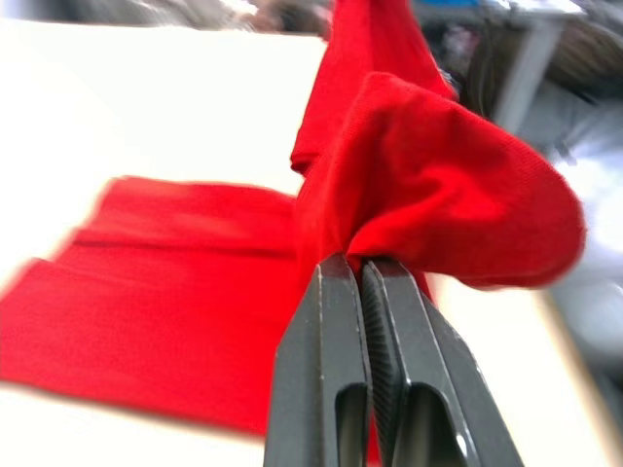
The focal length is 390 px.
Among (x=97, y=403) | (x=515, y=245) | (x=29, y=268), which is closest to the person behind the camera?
(x=515, y=245)

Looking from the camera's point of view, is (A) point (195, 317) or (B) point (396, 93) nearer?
(B) point (396, 93)

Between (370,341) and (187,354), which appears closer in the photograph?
(370,341)

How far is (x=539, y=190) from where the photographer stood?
0.266ft

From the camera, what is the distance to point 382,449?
0.068m

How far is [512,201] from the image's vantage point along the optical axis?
8.2 cm

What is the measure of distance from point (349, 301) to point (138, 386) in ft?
0.545

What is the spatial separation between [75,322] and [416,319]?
0.712ft

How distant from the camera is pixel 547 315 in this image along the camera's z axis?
238 millimetres

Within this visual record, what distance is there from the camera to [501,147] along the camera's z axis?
8.4 cm

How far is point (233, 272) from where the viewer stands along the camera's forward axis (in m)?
0.254

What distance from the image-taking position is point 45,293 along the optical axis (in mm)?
234

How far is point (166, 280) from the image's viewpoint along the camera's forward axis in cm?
24.6

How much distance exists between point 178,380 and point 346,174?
0.152 meters

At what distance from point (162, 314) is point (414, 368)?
0.642ft

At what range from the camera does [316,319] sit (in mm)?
68

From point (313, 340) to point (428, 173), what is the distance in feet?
0.161

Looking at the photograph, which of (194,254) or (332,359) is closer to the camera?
(332,359)

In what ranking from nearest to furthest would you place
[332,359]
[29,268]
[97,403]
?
[332,359], [97,403], [29,268]

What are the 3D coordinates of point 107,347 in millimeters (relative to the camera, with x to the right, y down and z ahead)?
(-110, 62, 205)

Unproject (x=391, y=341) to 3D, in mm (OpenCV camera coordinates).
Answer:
(14, 19, 66)

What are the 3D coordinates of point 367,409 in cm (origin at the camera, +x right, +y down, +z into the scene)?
(0.9, 2.7, 5.9)
